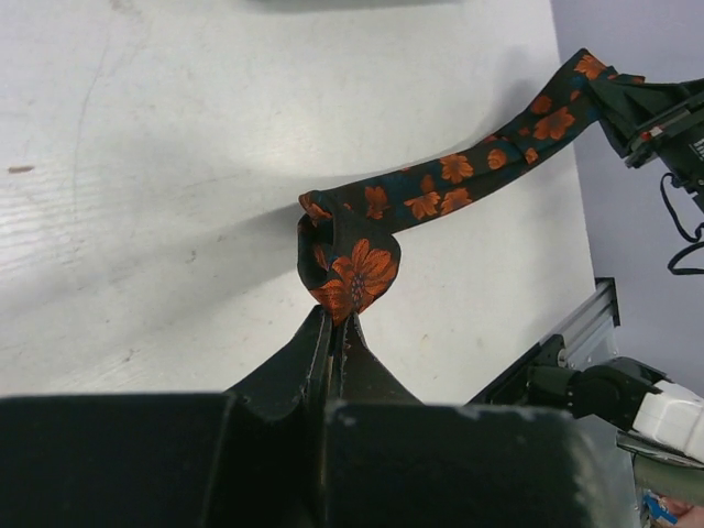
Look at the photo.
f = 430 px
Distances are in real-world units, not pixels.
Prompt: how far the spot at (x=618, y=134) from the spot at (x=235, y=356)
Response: Best guess: 18 inches.

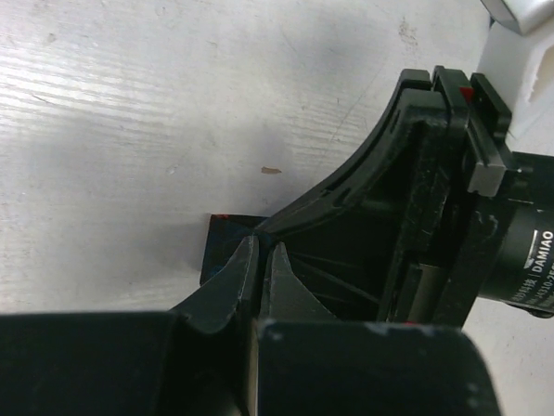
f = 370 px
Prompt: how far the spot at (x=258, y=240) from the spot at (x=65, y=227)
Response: Best guess: 3 inches.

